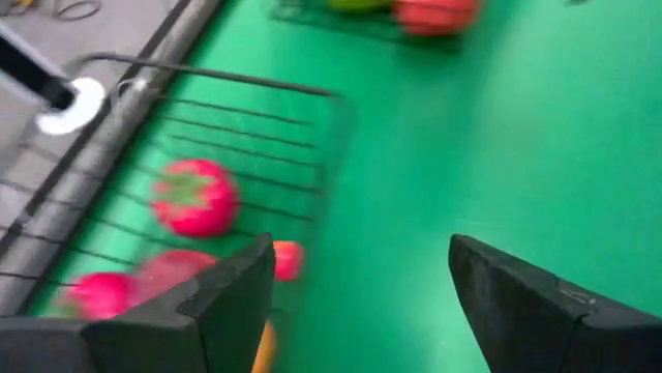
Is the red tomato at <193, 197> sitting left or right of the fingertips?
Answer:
left
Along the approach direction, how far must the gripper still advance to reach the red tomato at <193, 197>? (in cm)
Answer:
14.6
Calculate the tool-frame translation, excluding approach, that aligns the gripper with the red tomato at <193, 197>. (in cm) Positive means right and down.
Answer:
-12.0, 3.9
